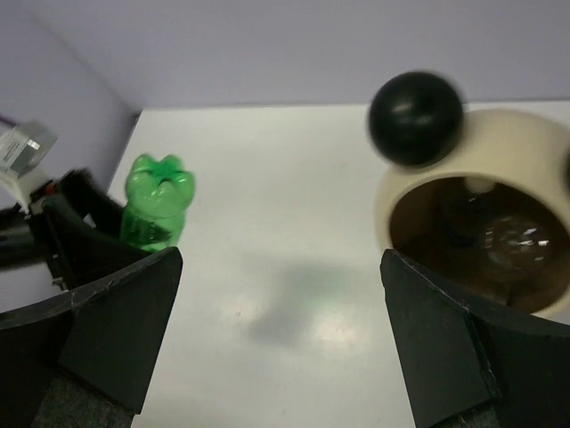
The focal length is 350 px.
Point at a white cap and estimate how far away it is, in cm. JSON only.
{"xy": [477, 185], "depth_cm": 36.1}
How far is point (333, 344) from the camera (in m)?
0.553
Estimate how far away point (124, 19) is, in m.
0.654
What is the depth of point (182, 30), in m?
0.646
